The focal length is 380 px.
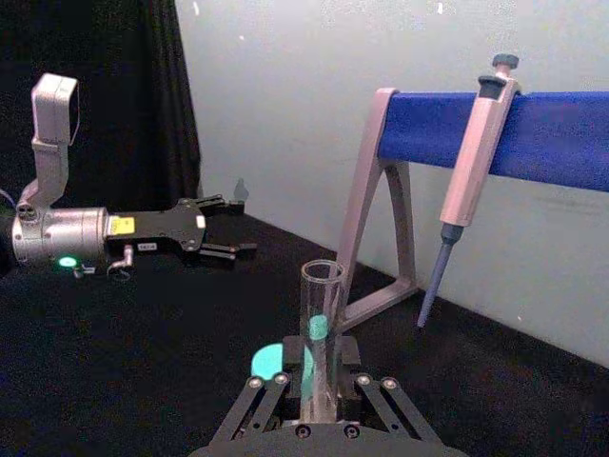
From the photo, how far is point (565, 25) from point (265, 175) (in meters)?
0.561

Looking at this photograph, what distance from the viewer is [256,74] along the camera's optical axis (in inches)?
28.95

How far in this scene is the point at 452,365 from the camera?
1.276 feet

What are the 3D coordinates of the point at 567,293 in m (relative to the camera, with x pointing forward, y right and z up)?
(0.402, 0.287, -0.070)

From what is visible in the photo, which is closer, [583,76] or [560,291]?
[583,76]

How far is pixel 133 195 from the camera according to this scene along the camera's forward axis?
977 millimetres

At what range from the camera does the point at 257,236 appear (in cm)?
74.3

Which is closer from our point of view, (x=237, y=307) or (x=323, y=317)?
(x=323, y=317)

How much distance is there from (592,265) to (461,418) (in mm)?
210

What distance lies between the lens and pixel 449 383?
365 millimetres

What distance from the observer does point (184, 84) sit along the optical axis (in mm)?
946

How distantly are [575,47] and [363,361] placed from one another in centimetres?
36.7

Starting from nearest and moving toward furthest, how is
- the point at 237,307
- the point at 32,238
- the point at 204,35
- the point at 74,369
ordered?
the point at 32,238 → the point at 74,369 → the point at 237,307 → the point at 204,35

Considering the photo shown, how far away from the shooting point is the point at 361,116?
565mm

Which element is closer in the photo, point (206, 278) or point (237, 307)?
point (237, 307)

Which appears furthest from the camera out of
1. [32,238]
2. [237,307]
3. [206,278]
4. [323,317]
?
[206,278]

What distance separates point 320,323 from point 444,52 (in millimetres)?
423

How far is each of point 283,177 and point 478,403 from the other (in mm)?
528

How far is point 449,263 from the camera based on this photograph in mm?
504

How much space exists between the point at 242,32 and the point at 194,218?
0.500m

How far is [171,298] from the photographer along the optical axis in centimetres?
51.7

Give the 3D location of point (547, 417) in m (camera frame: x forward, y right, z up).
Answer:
(0.325, 0.214, -0.165)

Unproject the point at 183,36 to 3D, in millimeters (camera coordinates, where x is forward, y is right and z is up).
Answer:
(919, -295, 475)
